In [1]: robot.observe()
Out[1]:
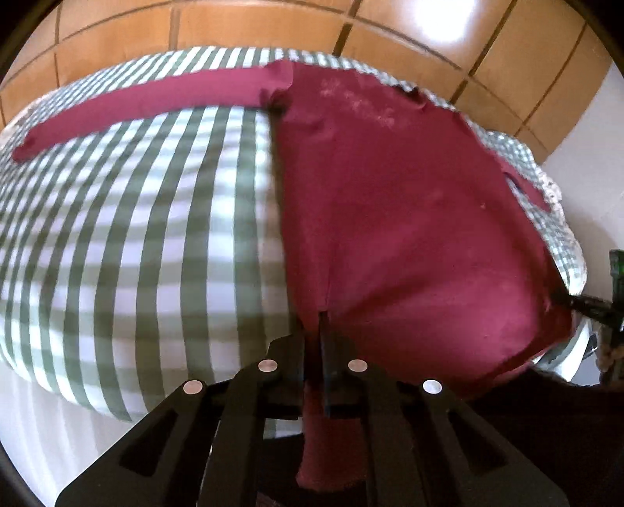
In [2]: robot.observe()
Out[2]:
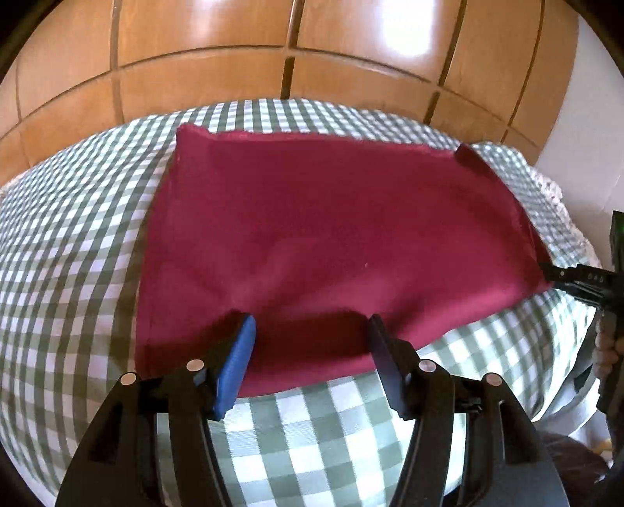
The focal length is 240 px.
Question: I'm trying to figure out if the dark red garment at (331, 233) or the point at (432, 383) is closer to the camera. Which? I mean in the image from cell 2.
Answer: the point at (432, 383)

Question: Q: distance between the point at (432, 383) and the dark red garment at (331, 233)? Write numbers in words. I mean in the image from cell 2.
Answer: eleven centimetres

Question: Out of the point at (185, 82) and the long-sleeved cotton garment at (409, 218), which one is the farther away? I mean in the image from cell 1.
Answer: the point at (185, 82)

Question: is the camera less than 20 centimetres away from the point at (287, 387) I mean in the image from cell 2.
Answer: yes

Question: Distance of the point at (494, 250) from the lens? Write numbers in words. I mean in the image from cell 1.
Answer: eighteen centimetres

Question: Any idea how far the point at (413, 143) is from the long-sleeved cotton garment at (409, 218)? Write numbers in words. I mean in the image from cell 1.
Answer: thirteen centimetres

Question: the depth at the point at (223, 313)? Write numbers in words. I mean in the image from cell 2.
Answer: twelve centimetres

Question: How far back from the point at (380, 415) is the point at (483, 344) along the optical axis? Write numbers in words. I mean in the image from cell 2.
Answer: four centimetres

